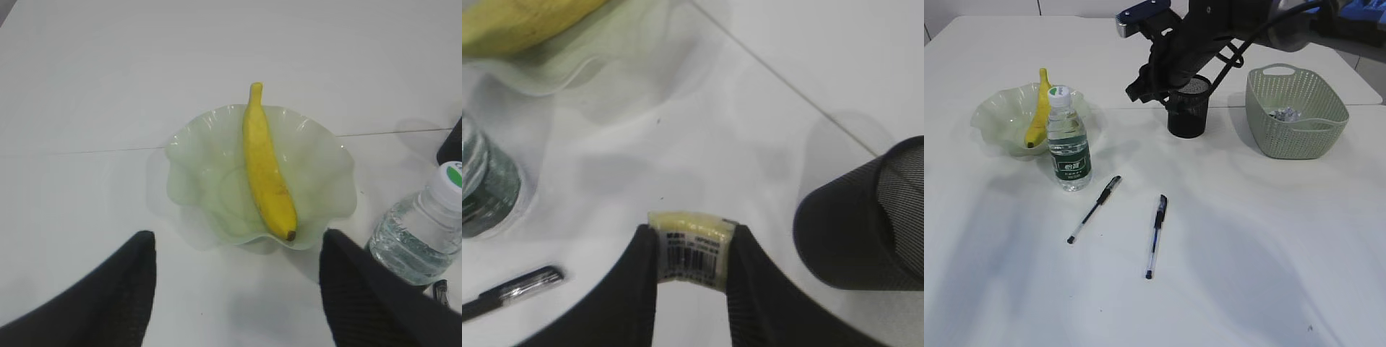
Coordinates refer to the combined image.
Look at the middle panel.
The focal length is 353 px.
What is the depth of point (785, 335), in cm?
6.1
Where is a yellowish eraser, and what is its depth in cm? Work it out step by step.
Location: (692, 249)
Edge pixels: (682, 280), (693, 212)
Apparent size = √((693 − 682)² + (280 − 212)²) = 69 px
Physical size ≈ 2.3 cm
Distance = focal length × physical size / apparent size = 353 × 2.3 / 69 = 11.8 cm
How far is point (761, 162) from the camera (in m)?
0.289
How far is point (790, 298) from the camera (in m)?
0.075
